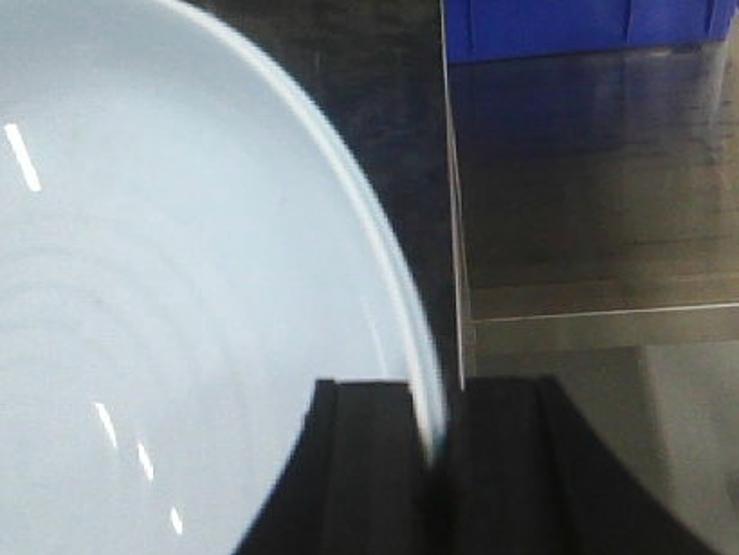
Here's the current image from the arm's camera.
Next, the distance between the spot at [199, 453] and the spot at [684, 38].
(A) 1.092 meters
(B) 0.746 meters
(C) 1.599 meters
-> A
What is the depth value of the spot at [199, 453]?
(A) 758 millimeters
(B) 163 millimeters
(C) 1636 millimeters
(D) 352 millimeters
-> B
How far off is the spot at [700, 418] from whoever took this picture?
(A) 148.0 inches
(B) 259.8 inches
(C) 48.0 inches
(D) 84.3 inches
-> C
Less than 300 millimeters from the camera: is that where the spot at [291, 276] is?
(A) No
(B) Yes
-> B
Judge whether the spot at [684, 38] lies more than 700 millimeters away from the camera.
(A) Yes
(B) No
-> A
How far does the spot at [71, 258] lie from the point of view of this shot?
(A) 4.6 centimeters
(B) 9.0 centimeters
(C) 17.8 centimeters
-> C
